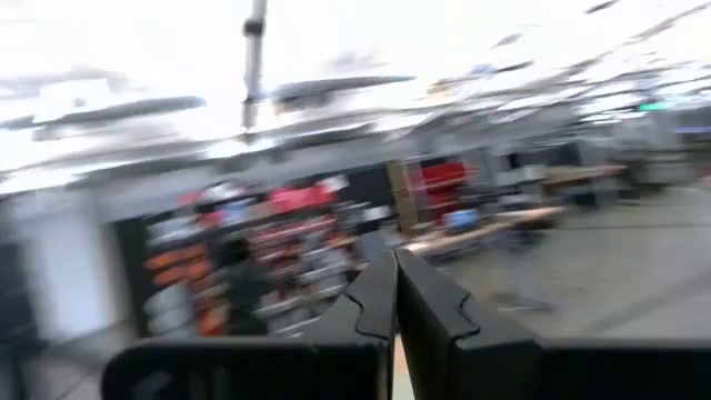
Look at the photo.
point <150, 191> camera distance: 4.16 meters.
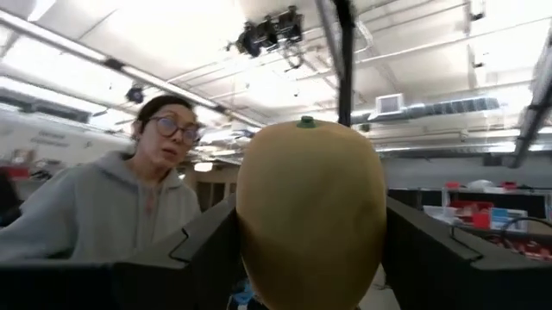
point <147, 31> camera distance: 3.24 meters.
